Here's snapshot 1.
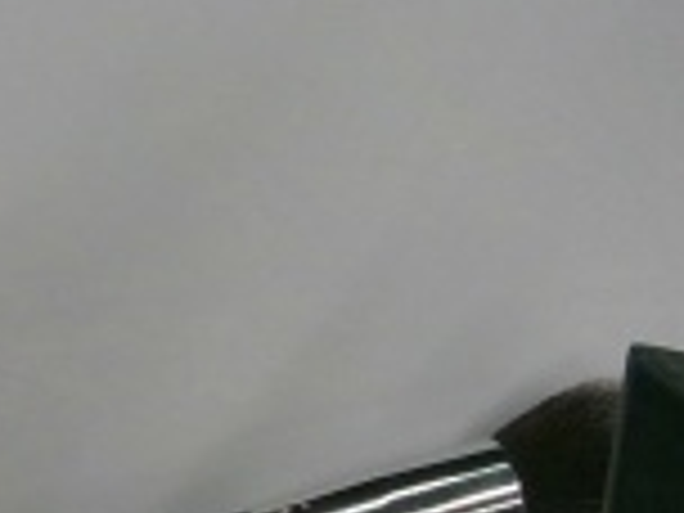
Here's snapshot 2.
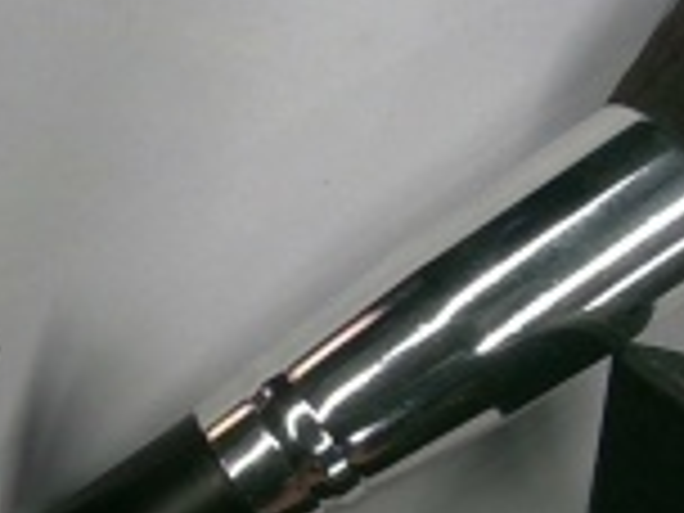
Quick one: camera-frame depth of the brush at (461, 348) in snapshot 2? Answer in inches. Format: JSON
{"value_in": 3.8}
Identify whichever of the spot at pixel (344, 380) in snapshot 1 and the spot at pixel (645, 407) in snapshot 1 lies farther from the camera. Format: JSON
{"value": "spot at pixel (344, 380) in snapshot 1"}
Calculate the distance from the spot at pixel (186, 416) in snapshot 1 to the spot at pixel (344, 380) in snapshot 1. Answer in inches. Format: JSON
{"value_in": 1.4}
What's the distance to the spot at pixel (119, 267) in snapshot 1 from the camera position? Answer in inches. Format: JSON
{"value_in": 8.7}
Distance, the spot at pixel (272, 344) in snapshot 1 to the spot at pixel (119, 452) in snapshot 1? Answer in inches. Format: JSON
{"value_in": 1.6}
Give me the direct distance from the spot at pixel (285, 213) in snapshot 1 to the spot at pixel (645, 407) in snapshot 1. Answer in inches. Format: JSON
{"value_in": 5.6}
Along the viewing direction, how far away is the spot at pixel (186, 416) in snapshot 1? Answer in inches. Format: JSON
{"value_in": 8.1}
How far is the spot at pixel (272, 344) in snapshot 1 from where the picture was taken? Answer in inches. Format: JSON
{"value_in": 8.5}
